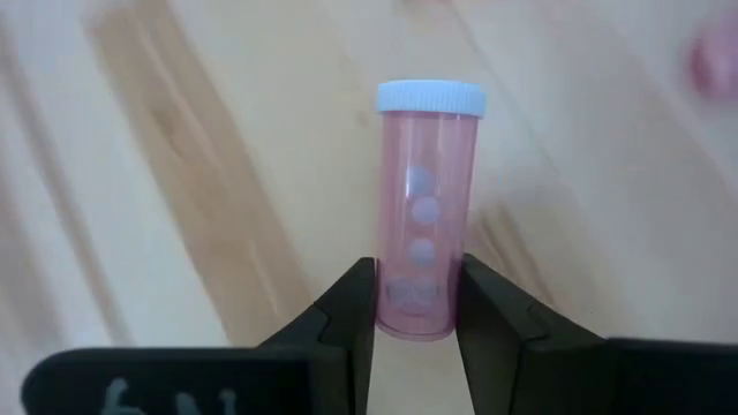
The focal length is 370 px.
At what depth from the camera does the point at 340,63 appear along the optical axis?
0.139 metres

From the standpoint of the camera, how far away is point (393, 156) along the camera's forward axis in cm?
9.0

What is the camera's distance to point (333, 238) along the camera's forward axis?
0.442 ft

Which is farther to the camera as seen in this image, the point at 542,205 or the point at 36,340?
the point at 36,340

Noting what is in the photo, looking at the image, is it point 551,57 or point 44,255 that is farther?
point 44,255

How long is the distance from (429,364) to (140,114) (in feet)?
0.481

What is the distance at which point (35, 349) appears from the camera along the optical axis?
147 millimetres

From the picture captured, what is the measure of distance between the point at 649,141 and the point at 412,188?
0.300ft

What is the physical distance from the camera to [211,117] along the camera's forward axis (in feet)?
0.474

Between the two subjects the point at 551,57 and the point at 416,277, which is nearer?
the point at 416,277

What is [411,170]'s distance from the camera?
0.087 metres

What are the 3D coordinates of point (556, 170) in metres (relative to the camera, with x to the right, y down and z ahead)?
(0.062, -0.013, 0.126)

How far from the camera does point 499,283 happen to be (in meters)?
0.086

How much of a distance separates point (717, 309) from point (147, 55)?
0.224 metres

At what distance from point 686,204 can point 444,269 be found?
9.1cm

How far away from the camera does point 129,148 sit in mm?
148

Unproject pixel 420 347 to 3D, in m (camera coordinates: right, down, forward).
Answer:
(0.016, 0.048, 0.128)
